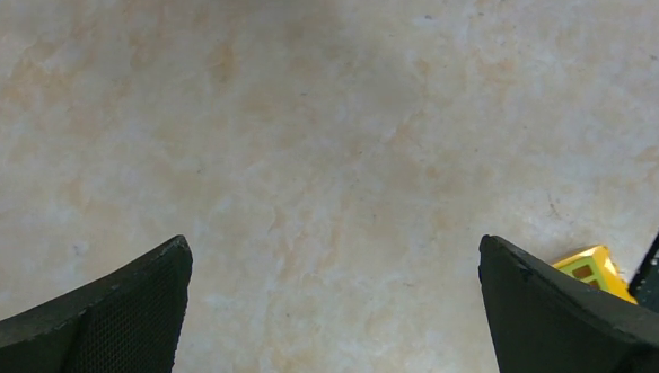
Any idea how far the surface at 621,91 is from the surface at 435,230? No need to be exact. Estimated: 24 cm.
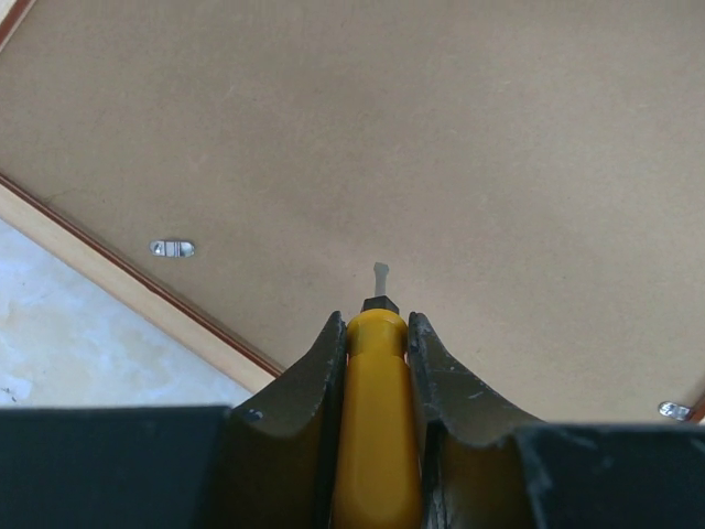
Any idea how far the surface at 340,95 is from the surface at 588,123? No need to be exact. Estimated: 13 cm.
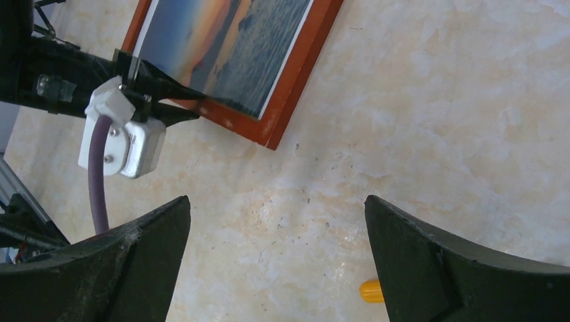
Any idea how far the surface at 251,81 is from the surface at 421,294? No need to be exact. Estimated: 28 cm.
